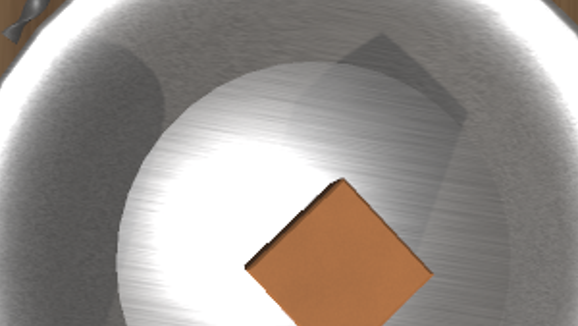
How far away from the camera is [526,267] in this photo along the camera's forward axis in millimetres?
344

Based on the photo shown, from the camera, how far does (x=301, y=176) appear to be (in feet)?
1.125

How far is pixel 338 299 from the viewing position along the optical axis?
0.301 m

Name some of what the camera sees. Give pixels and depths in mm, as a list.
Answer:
- block [338, 271]: 302 mm
- plate [239, 137]: 343 mm

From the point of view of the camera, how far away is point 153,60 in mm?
336

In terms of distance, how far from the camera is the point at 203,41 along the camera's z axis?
0.339 metres

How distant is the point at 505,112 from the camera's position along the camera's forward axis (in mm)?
344

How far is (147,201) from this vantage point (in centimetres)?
33.9
